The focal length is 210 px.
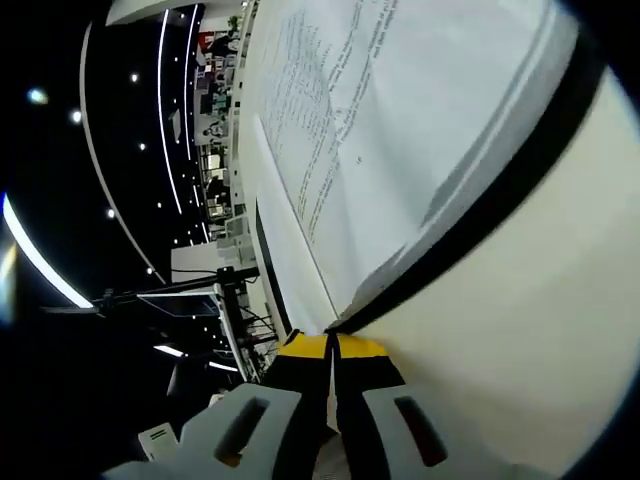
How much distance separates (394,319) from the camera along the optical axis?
0.085 meters

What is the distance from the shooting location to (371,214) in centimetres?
6.8

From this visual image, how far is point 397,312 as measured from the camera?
83mm

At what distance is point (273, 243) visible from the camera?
0.922 ft

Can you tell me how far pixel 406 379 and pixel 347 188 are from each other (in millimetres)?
90

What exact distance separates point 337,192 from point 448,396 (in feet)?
0.319

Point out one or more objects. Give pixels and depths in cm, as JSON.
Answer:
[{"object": "folder", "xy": [479, 221], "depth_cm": 4.5}]

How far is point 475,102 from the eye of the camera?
0.027 m

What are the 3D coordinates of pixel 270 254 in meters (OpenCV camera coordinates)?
(-0.096, 0.017, 0.340)

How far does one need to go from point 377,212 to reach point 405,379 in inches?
3.10

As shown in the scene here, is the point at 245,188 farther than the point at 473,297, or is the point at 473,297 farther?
the point at 245,188

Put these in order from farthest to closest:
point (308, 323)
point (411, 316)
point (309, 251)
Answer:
point (308, 323), point (309, 251), point (411, 316)

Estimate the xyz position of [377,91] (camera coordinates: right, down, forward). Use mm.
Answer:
(15, -46, 51)

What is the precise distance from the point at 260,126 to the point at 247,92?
0.393 metres

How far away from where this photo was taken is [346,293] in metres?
0.097

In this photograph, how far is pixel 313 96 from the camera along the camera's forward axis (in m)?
0.088

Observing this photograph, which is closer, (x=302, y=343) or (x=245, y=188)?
(x=302, y=343)

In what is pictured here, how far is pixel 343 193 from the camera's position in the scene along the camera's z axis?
3.25 inches
